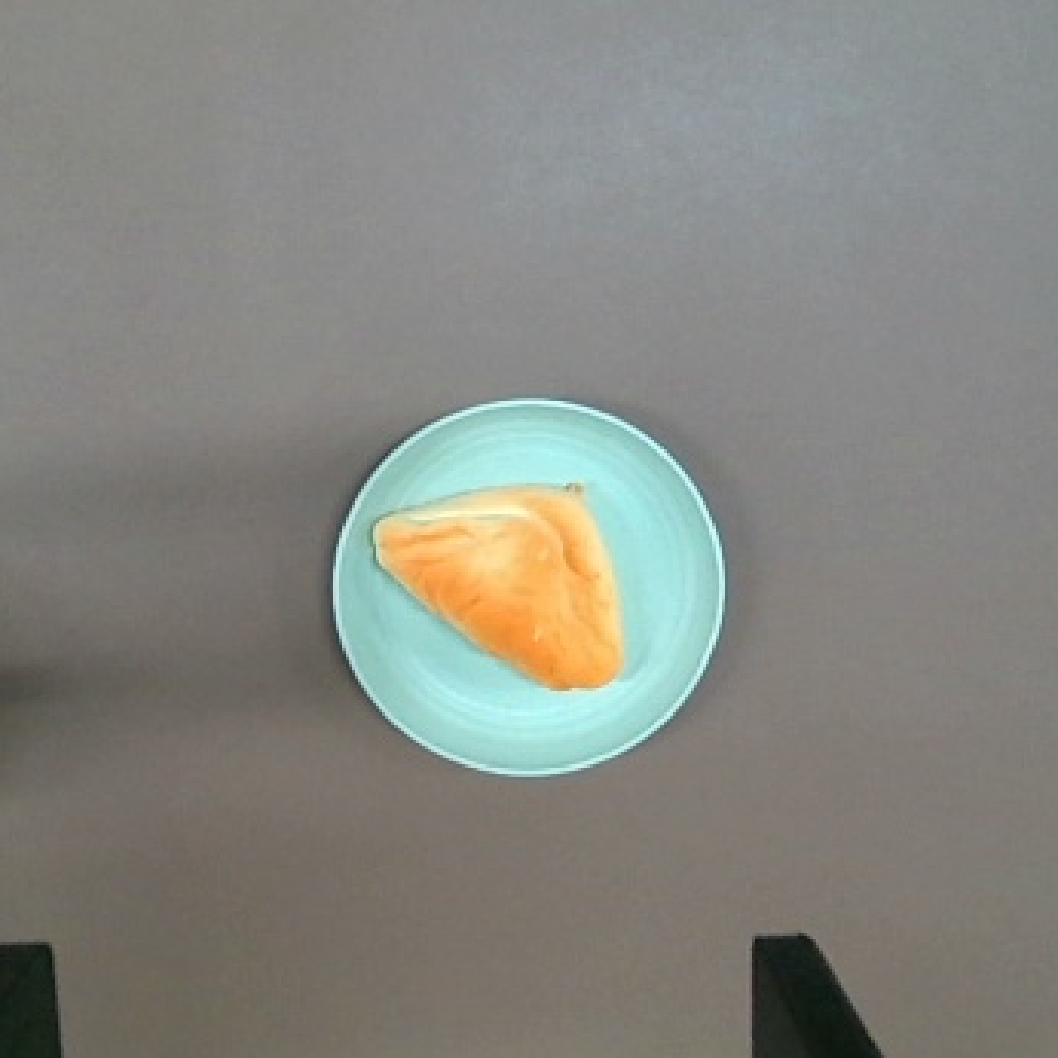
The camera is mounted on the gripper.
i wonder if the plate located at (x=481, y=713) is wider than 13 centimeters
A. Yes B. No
A.
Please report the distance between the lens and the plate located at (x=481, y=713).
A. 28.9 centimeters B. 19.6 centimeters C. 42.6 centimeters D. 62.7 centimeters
D.
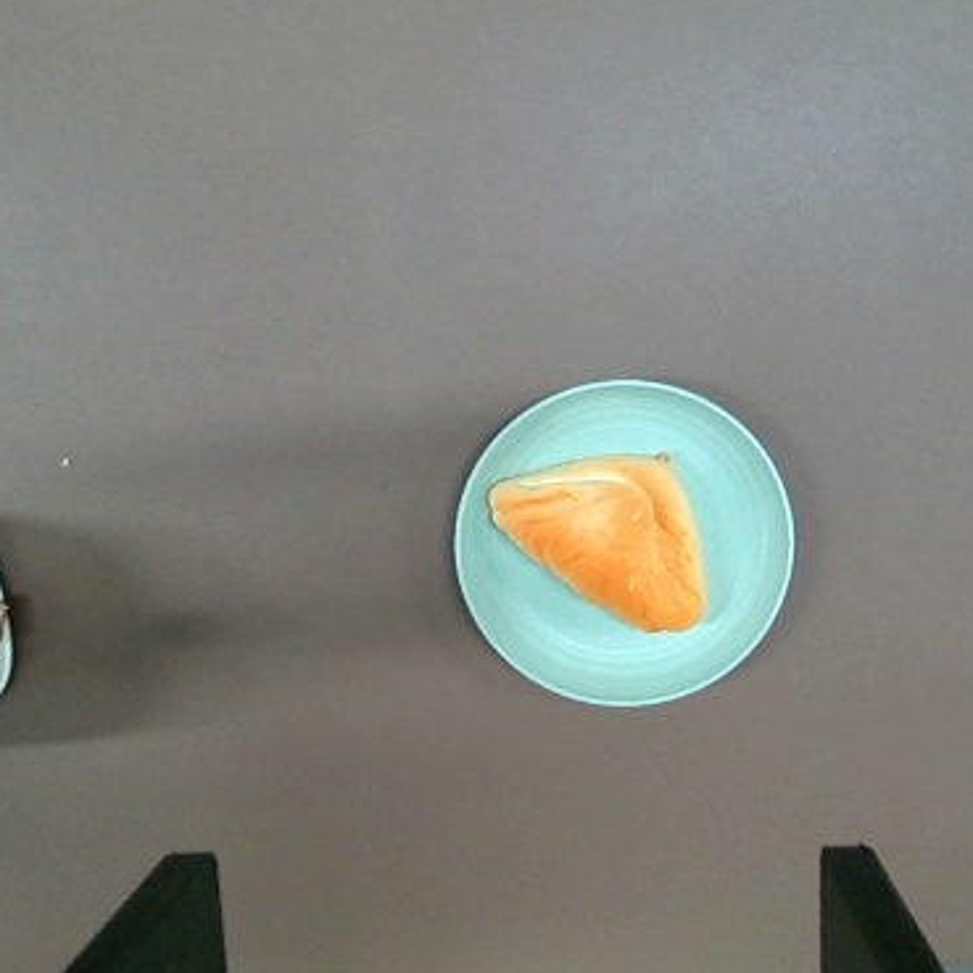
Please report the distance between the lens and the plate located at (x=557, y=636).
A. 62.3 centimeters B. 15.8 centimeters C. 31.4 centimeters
A.
